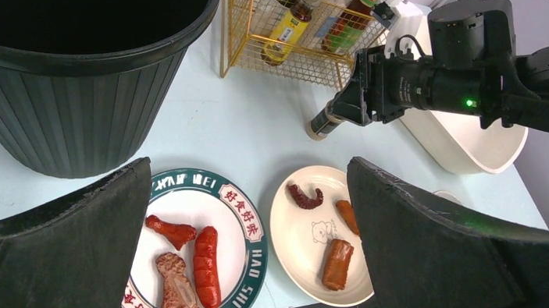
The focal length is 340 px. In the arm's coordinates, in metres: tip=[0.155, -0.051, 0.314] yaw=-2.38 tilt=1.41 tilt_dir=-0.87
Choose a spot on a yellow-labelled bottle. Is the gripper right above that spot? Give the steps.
Yellow-labelled bottle: pixel (292, 26)
Spot straight below the gripper: (160, 259)
Offset right in the image ~ 0.140 m
Offset up in the image ~ 0.322 m
Image right, in the arm's axes = (cos(yaw), sin(yaw)) = (cos(-2.38), sin(-2.38)) = (-0.724, -0.690)
Image up, in the arm's axes = (-sin(yaw), cos(yaw)) = (0.690, -0.724)
Move = offset right * image right + offset up * image up = 0.140 * (-0.724, -0.690) + 0.322 * (0.690, -0.724) = (0.121, -0.330) m
Target = tip + move = (0.155, -0.051) + (0.121, -0.330) = (0.276, -0.381) m
Distance to move = sqrt(0.121**2 + (-0.330)**2) = 0.351 m
Lined up (within 0.02 m)? 0.351 >= 0.02, so no
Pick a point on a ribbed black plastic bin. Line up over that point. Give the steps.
Ribbed black plastic bin: pixel (64, 16)
Spot straight below the gripper: (160, 259)
Offset right in the image ~ -0.157 m
Offset up in the image ~ 0.252 m
Image right, in the arm's axes = (cos(yaw), sin(yaw)) = (cos(-2.38), sin(-2.38)) = (-0.724, -0.690)
Image up, in the arm's axes = (-sin(yaw), cos(yaw)) = (0.690, -0.724)
Move = offset right * image right + offset up * image up = -0.157 * (-0.724, -0.690) + 0.252 * (0.690, -0.724) = (0.288, -0.074) m
Target = tip + move = (0.155, -0.051) + (0.288, -0.074) = (0.443, -0.125) m
Distance to move = sqrt(0.288**2 + (-0.074)**2) = 0.297 m
Lined up to begin with (within 0.02 m)? 0.297 >= 0.02, so no
